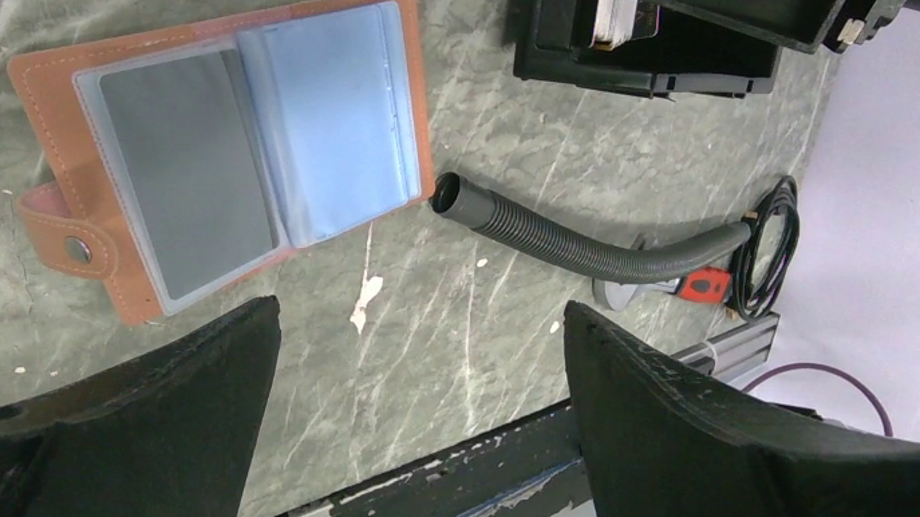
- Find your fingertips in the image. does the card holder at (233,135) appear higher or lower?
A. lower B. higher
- B
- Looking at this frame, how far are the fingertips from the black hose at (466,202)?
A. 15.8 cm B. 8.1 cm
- A
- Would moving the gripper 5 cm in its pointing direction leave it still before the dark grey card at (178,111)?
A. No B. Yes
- B
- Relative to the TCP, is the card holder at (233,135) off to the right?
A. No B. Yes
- A
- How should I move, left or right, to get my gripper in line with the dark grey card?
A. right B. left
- B
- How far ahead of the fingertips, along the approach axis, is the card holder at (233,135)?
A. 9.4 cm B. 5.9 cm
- A
